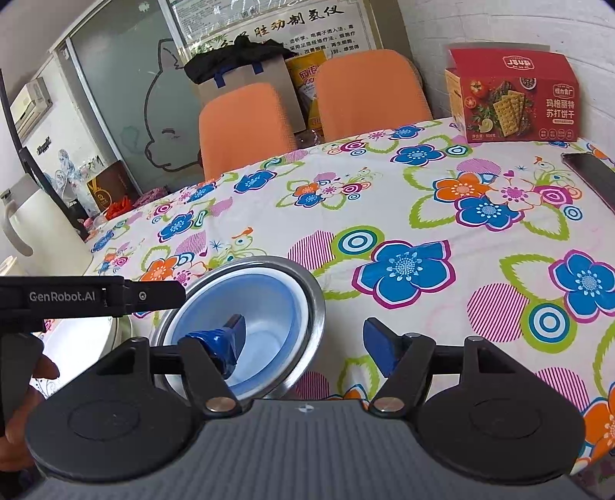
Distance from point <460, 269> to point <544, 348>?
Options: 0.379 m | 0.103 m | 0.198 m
0.103 m
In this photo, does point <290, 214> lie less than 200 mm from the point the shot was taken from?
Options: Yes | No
No
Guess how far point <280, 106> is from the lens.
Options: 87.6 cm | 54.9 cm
87.6 cm
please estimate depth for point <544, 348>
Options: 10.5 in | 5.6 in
5.6 in
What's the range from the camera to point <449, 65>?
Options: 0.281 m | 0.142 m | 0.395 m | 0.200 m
0.395 m
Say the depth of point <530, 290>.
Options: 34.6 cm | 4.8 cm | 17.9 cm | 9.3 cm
17.9 cm
